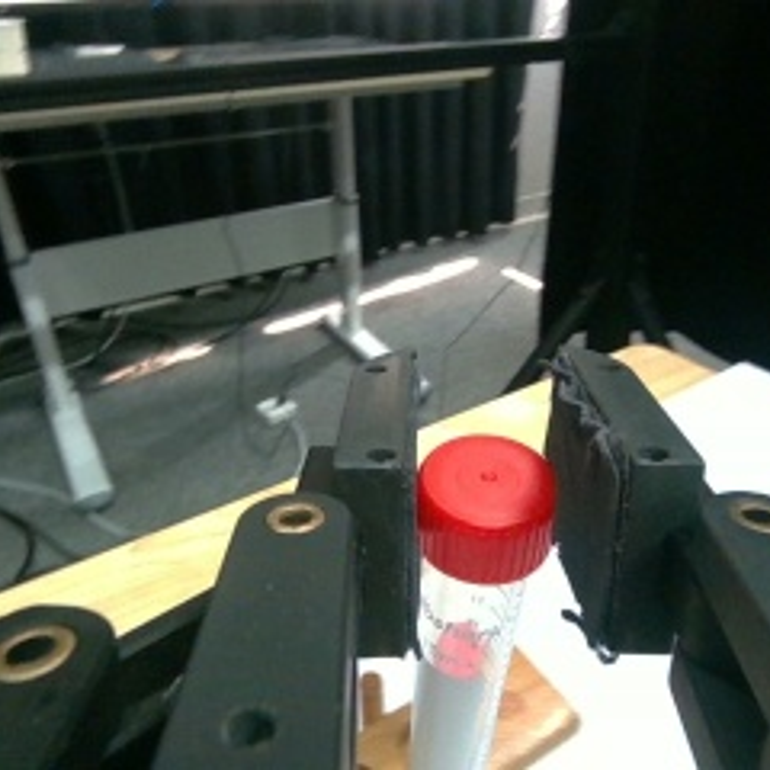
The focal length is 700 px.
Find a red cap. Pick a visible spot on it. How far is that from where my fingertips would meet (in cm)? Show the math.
Where the fingertips would meet: pixel (479, 432), depth ≈ 11.4 cm
Red cap: pixel (489, 489), depth ≈ 8.7 cm
Forward = object depth - fingertip depth = 8.7 - 11.4 = -2.7 cm
Right of the fingertips ≈ -0.1 cm
Down from the fingertips ≈ 0.5 cm
Total distance = √(forward² + right² + down²) = √((-2.7)² + (-0.1)² + 0.5²) = 2.7 cm
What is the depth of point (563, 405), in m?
0.09
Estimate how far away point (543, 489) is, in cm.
8.8
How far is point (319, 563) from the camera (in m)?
0.06
